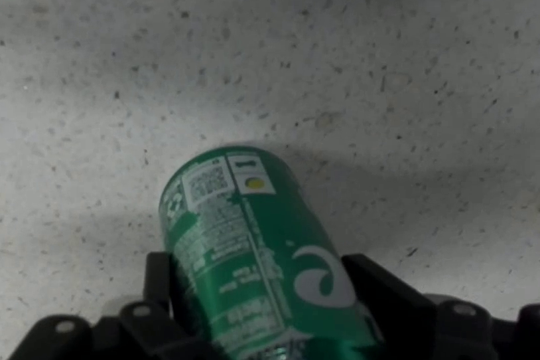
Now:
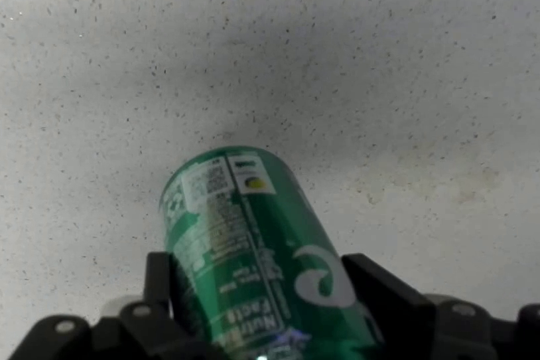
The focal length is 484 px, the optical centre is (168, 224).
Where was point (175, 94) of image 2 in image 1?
[224, 32]
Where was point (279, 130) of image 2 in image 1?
[429, 105]
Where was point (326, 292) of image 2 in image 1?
on the gripper
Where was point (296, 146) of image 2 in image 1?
[454, 135]
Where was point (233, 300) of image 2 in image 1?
moved
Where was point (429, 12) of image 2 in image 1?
out of view
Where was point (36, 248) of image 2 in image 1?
out of view
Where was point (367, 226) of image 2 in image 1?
[535, 264]
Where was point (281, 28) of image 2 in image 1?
out of view
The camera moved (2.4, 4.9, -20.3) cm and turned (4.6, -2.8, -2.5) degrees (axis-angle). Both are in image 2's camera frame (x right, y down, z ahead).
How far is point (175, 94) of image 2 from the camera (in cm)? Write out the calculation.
Same point in image 1: (224, 32)
Lens distortion: small
With the camera's turn undone = (224, 32) rotated by (-4.6, 2.8, 2.5) degrees = (254, 78)
Shift in x = 254 - 175 = 79 px
Pixels from centre = 254 - 168 = 86 px
Depth = (focal length · move right - pixels from centre · move ahead) / shift = (484 · 2.4 - 86 · (-20.3)) / 79 = (1161.6 - (-1745.8)) / 79 = 2907.4 / 79 = 36.8 cm
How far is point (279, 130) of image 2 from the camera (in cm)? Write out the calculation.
Same point in image 1: (429, 105)
Lens distortion: small
With the camera's turn undone = (429, 105) rotated by (-4.6, 2.8, 2.5) degrees = (460, 155)
Shift in x = 460 - 279 = 181 px
Pixels from centre = 460 - 168 = 292 px
Depth = (focal length · move right - pixels from centre · move ahead) / shift = (484 · 2.4 - 292 · (-20.3)) / 181 = (1161.6 - (-5927.6)) / 181 = 7089.2 / 181 = 39.2 cm
